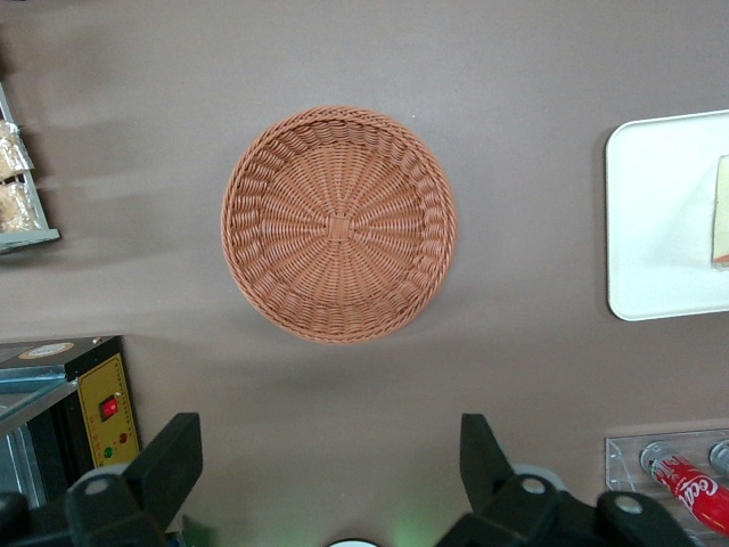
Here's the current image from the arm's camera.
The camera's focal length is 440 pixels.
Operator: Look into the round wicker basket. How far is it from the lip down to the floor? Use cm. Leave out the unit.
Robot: 4.6
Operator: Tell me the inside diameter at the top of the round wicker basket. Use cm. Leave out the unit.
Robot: 27.6
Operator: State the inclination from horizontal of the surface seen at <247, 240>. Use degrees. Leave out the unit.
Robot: 55
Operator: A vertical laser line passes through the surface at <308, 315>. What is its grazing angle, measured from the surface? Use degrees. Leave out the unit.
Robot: 38
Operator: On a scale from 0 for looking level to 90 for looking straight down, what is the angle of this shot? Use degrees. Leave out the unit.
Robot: 80
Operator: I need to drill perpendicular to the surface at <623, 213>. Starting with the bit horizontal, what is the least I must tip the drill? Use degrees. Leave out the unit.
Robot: 90
